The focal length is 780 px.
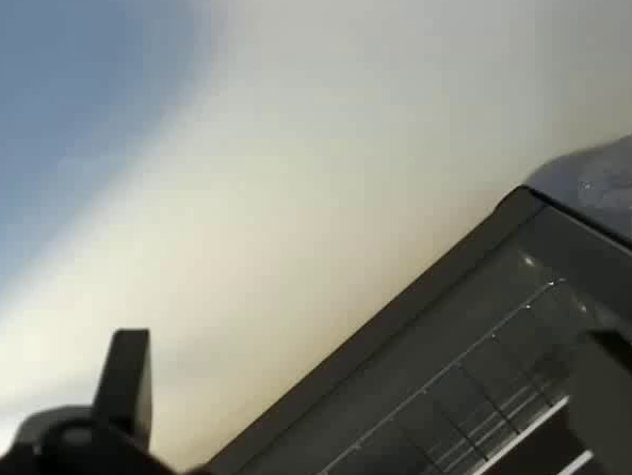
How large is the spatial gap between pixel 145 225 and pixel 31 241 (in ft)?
0.218

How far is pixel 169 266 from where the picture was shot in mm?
463

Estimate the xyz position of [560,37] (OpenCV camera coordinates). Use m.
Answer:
(0.138, -0.114, 0.478)

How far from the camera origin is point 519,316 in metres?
0.429

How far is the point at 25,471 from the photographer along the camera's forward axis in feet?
0.355

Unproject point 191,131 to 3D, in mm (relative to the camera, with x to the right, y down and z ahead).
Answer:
(-71, -60, 443)

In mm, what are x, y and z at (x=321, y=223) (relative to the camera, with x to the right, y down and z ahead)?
(2, -8, 482)

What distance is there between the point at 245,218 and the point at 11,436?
0.664 ft

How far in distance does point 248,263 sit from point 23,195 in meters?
0.139

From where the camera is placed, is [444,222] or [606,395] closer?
[606,395]

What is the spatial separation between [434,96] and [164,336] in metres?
0.217

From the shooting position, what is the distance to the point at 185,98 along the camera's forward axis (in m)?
0.436

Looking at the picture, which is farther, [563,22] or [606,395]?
[563,22]

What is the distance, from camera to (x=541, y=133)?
498 millimetres

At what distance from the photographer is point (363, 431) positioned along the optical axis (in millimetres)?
434

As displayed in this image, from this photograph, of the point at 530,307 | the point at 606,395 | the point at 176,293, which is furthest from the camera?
the point at 176,293

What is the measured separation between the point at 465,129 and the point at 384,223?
0.240ft

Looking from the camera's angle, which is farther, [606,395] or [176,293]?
[176,293]

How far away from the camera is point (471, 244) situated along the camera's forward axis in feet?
1.602

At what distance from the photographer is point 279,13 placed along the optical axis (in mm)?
437

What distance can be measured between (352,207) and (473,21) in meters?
0.125

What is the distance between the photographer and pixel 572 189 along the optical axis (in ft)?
1.687

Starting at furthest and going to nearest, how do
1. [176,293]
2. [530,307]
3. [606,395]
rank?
[176,293] → [530,307] → [606,395]
